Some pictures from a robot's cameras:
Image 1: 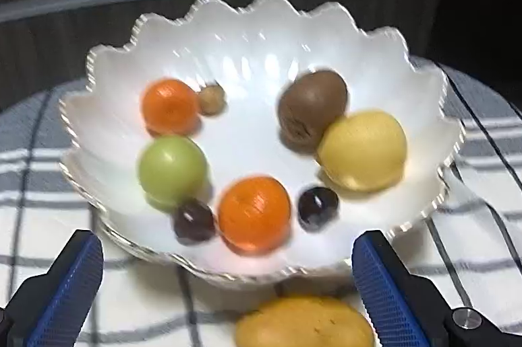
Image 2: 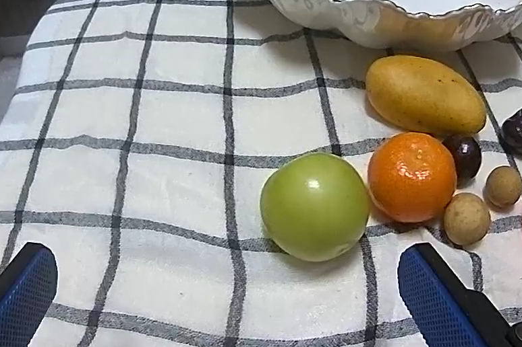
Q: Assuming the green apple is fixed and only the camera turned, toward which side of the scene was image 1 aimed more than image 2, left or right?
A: right
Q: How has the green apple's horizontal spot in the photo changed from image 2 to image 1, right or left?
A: left
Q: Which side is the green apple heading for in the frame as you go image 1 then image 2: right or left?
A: right
